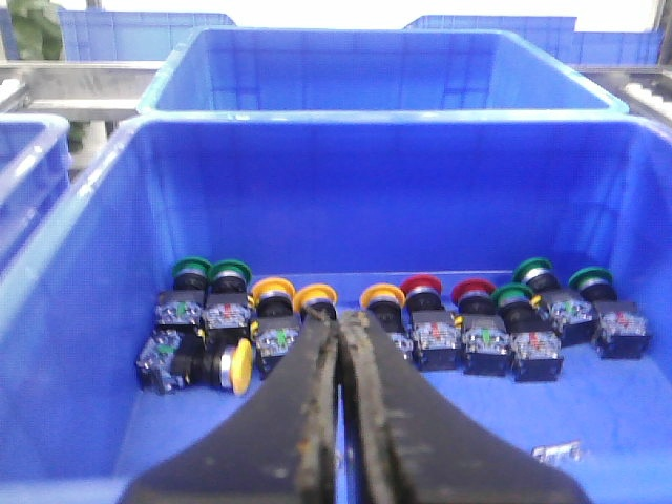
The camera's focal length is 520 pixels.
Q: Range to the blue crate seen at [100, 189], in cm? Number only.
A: 31.7
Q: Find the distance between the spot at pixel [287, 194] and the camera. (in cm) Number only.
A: 44.2
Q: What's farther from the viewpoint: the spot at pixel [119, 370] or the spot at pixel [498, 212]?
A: spot at pixel [498, 212]
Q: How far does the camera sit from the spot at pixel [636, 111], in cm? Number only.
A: 102.1
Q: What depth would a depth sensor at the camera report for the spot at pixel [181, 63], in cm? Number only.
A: 54.9
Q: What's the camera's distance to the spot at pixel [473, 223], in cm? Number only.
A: 47.4
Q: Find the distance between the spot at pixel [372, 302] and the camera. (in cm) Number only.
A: 42.6
